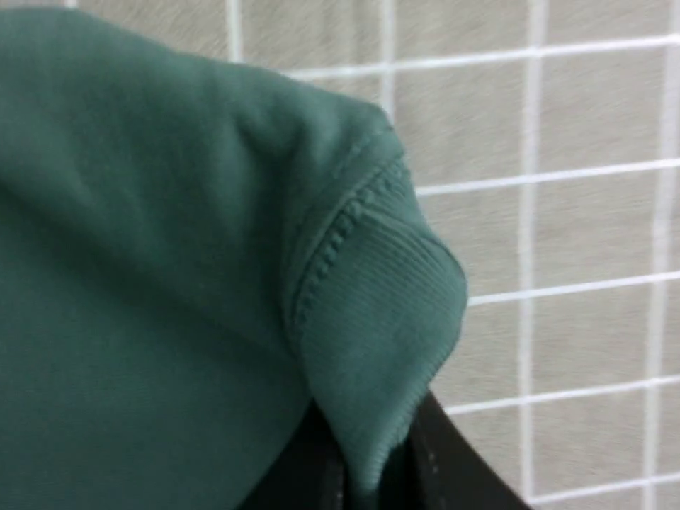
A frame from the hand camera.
<question>Does the point at (611, 209) appear closer to the camera than the point at (210, 443) in this picture?</question>
<answer>No</answer>
<question>I want to know how far the point at (234, 46) is from the camera. Use a full sentence.</question>
<answer>Relative to the camera, the point at (234, 46) sits at a depth of 20.2 cm.</answer>
<question>What distance is the point at (500, 427) from the camera at? Use a full sentence.</question>
<answer>The point at (500, 427) is at a depth of 23.2 cm.</answer>
<question>Is the point at (56, 58) located more distant from the camera compared to the point at (375, 46)?</question>
<answer>No</answer>
<question>what depth is the point at (142, 92) at
Use a full sentence.</question>
<answer>The distance from the camera to the point at (142, 92) is 16.5 cm.</answer>
